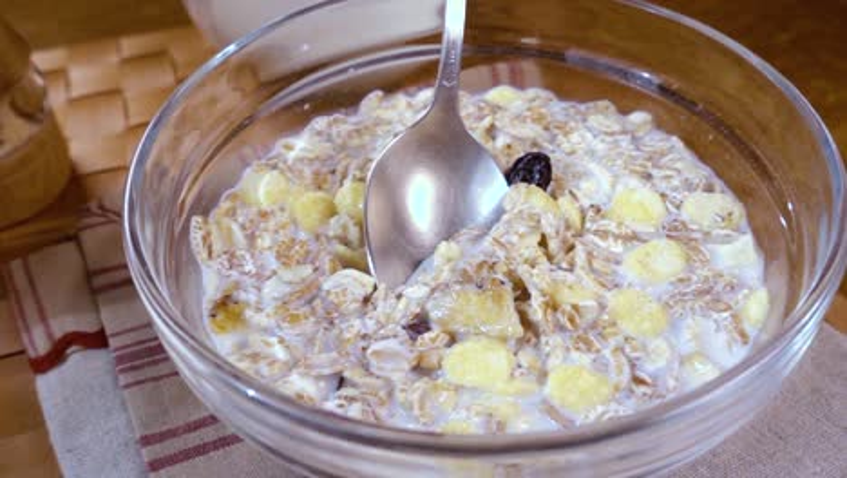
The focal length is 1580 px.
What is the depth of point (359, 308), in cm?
35.5
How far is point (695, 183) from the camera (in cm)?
39.0
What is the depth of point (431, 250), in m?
0.377
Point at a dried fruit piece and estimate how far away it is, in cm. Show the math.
Location: (478, 312)
Edges: (429, 308), (520, 319)
Span in pixels = √((520 - 429)² + (319 - 308)²) = 92 px
Actual span ≈ 2.0 cm
Depth = focal length × actual span / span in pixels = 1580 × 2.0 / 92 = 34.3 cm
